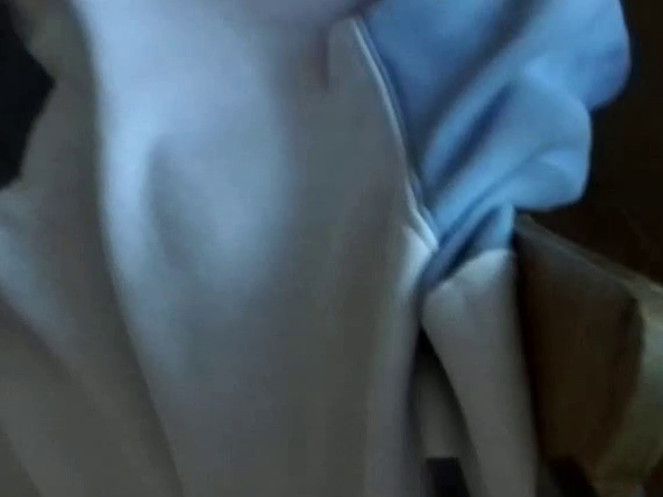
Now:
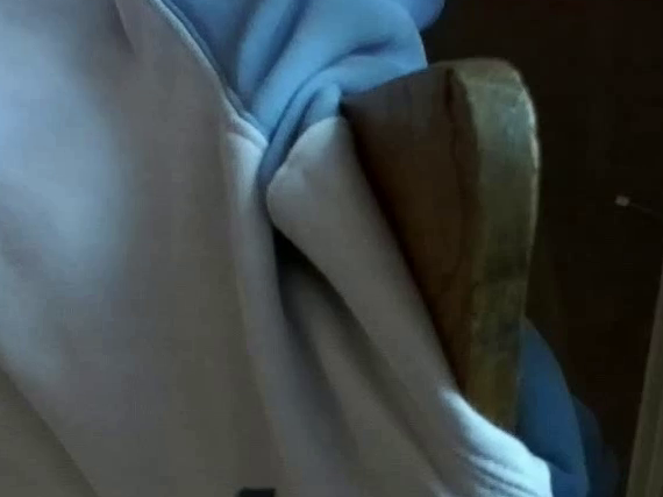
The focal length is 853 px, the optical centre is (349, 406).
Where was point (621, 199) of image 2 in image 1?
out of view
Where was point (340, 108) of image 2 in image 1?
[512, 238]
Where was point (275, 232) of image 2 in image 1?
[421, 335]
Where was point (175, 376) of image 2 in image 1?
[281, 407]
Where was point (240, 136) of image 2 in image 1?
[412, 230]
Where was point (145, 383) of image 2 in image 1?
[253, 403]
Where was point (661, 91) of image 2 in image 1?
out of view
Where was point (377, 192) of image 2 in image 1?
[524, 334]
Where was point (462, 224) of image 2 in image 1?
[599, 423]
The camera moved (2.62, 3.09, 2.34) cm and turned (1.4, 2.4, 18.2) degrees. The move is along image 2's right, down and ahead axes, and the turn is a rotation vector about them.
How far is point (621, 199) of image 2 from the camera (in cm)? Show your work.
Match in image 1: out of view, so can't triangulate
Estimated depth ≈ 104.8 cm
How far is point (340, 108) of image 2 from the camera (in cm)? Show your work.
Match in image 1: (512, 238)
Lens distortion: small
Without the rotation = (512, 238) rotated by (-1.4, -2.4, -18.2) degrees = (419, 224)
Disparity in y = 224 - 108 = 116 px
Pixels from centre = 224 - 406 = -182 px
Depth = (focal length × move down - pixels from centre × move ahead) / disparity = (853 × 3.09 - (-182) × 2.34) / 116 = (2635.77 - (-425.88)) / 116 = 3061.65 / 116 = 26.4 cm
